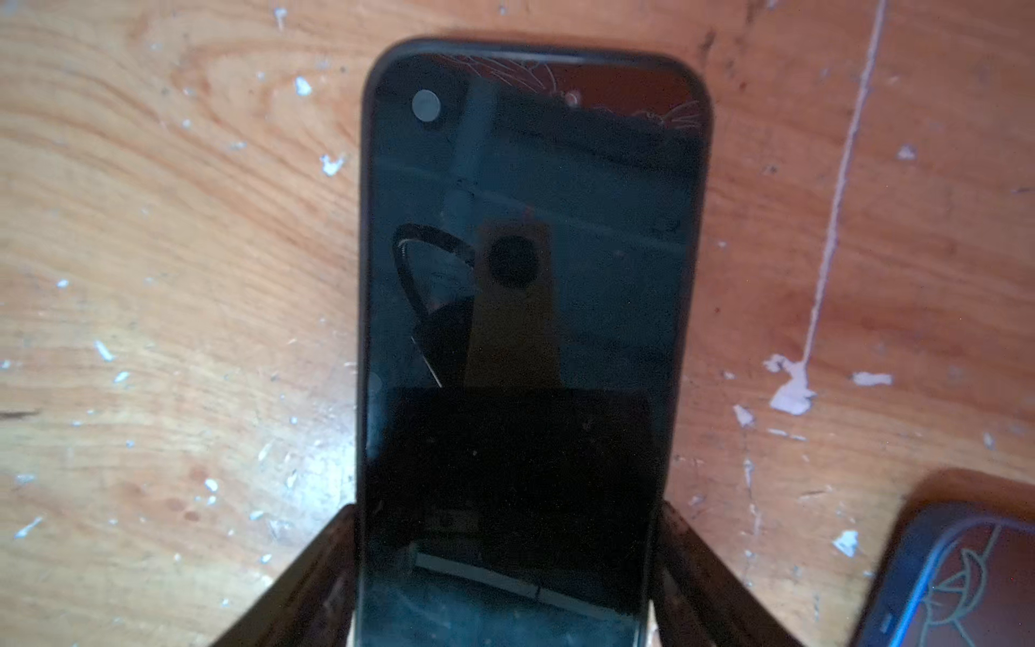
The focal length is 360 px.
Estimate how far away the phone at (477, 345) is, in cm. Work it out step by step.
Actual size ~ 8.0 cm
Edge pixels: (360, 342), (682, 351)
Apparent size = sqrt((682 - 360)**2 + (351 - 342)**2) = 322 px
Depth = focal length * actual size / apparent size = 360 * 8.0 / 322 = 8.9 cm
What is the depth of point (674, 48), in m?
0.09
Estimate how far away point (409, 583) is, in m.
0.09
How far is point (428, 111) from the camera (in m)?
0.08
